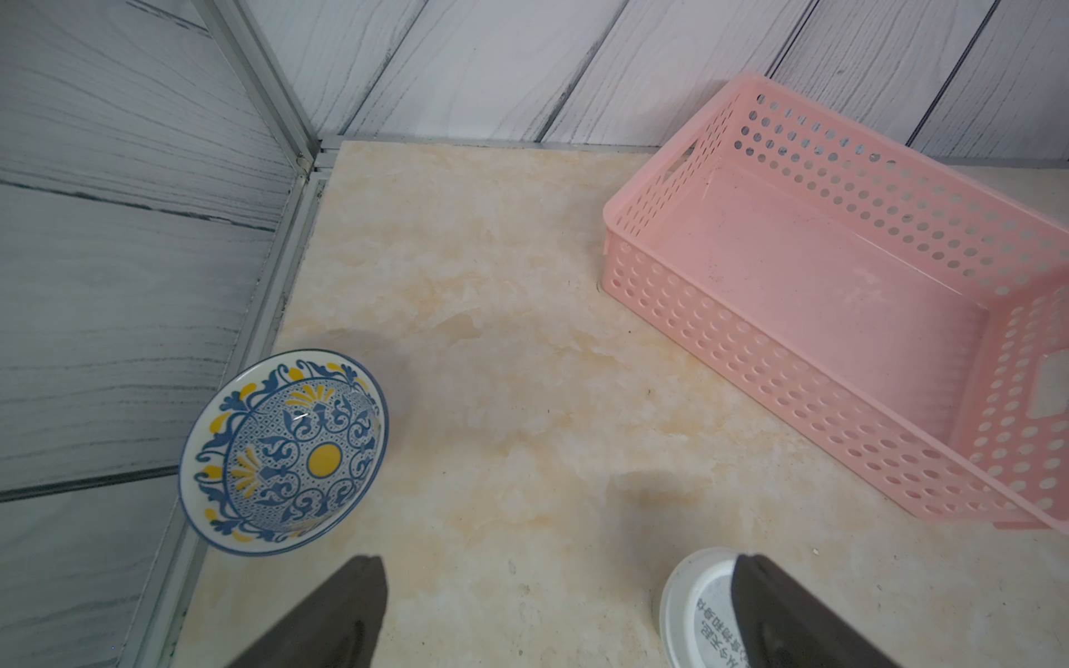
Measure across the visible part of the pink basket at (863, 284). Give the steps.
Real span ≈ 24.4 cm
Opposite edges: (795, 427), (973, 182)
Span in the image = sqrt((973 - 795)^2 + (427 - 182)^2) = 303 px
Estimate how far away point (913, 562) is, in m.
0.263
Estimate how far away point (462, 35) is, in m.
0.364
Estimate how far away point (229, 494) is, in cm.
23.2
